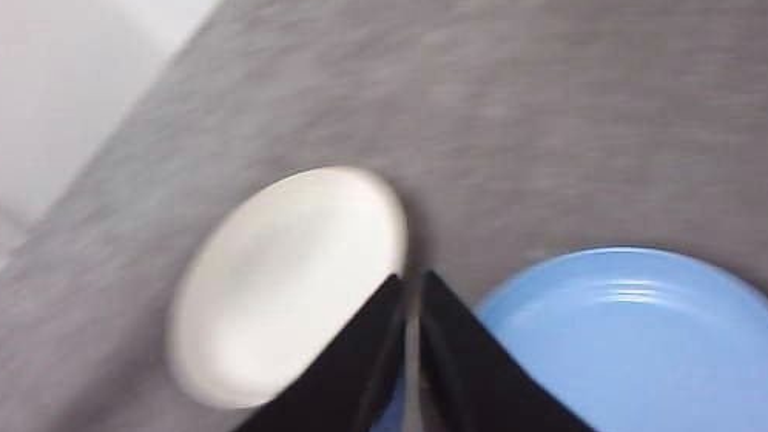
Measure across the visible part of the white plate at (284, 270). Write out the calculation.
Actual span ~ 21.7 cm
Edges: (179, 382), (377, 177)
Span in the image = sqrt((377 - 179)**2 + (382 - 177)**2) = 285 px
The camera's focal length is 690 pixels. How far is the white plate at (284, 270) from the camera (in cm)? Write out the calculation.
Depth = focal length * actual span / span in the image = 690 * 21.7 / 285 = 52.5 cm
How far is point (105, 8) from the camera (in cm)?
130.5
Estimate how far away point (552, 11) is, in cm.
61.2
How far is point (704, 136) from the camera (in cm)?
45.6
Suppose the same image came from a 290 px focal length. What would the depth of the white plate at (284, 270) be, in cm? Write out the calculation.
Depth = focal length * actual span / span in the image = 290 * 21.7 / 285 = 22.1 cm
